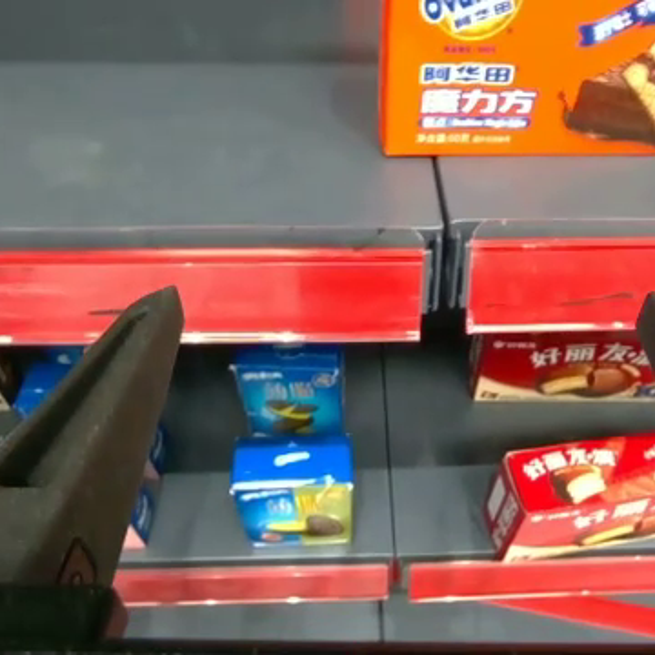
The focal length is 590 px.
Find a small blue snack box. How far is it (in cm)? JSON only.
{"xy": [292, 490], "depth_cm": 47.7}
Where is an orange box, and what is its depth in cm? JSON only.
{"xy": [517, 75], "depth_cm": 24.4}
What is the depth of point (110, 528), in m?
0.087
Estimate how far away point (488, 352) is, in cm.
60.7
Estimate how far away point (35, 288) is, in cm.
23.7
